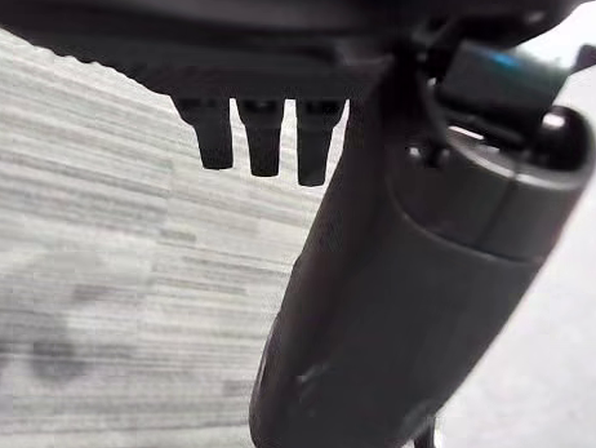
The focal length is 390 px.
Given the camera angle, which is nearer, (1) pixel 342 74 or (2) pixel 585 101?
(1) pixel 342 74

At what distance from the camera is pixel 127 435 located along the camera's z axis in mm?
570

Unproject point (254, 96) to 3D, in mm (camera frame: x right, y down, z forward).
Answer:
(-8, -25, 75)

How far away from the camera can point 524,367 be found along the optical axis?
67.7cm

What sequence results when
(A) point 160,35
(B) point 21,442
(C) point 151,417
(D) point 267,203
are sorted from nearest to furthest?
(A) point 160,35 < (B) point 21,442 < (C) point 151,417 < (D) point 267,203

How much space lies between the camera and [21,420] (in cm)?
50.8

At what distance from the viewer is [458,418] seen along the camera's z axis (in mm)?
775

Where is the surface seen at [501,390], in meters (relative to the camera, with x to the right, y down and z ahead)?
(0.363, 0.296, 0.708)

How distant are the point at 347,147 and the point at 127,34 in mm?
37

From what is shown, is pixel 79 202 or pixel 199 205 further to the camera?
pixel 199 205

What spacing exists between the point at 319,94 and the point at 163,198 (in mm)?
600

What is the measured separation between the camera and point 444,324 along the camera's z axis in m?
0.06

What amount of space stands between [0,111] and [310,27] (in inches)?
24.53

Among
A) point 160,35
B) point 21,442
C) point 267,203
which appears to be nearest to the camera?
point 160,35

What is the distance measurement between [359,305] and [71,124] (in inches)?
24.34

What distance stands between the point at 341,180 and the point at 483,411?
0.82 meters

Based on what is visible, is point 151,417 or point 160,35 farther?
point 151,417

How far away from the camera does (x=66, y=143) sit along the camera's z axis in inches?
21.81

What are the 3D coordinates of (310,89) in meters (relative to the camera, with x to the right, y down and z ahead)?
(0.002, -0.024, 0.067)

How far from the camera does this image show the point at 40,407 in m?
0.52

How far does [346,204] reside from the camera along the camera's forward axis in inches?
2.57

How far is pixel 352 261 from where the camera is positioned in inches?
2.54

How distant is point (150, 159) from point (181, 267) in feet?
0.59
